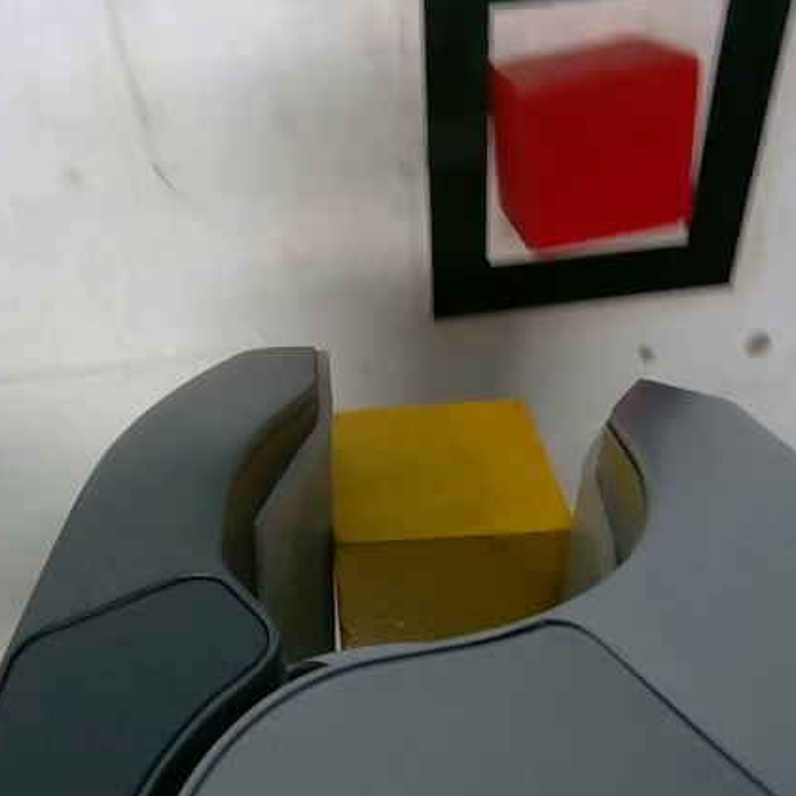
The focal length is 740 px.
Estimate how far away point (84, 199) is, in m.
0.219
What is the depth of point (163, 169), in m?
0.214
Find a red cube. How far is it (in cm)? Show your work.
Location: (592, 122)
Opposite edges: (583, 49), (620, 233)
Span in pixels = √((620 − 583)² + (233 − 49)²) = 188 px
Actual span ≈ 4.7 cm
Depth = focal length × actual span ÷ span in pixels = 740 × 4.7 ÷ 188 = 18.5 cm
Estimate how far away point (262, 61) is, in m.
0.198
